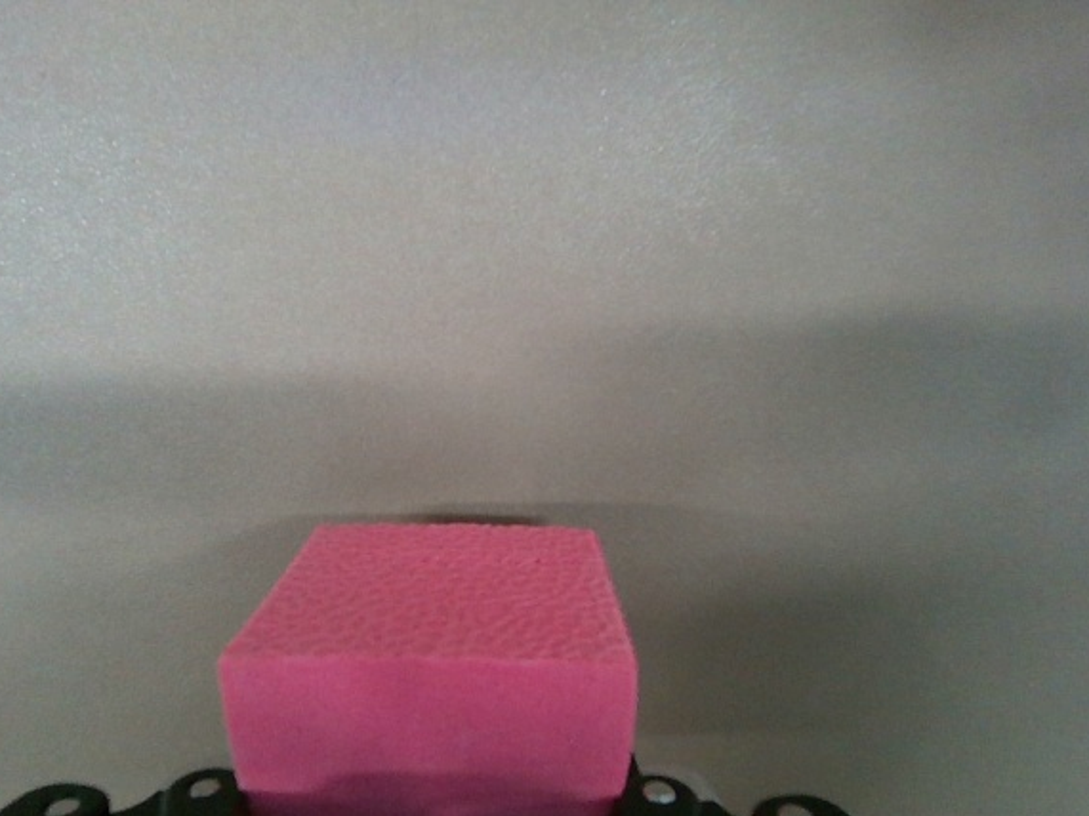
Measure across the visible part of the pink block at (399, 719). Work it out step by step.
Physical size ≈ 5.9 cm
Edge pixels: (227, 719), (634, 719)
Size in pixels = 634 - 227 = 407 px
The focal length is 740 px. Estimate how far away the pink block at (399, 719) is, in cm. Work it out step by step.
Distance = focal length * physical size / size in pixels = 740 * 5.9 / 407 = 10.7 cm
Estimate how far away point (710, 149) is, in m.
0.168
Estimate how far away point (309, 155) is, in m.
0.165
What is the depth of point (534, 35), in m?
0.161
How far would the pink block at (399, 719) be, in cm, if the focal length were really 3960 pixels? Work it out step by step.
Distance = focal length * physical size / size in pixels = 3960 * 5.9 / 407 = 57.4 cm
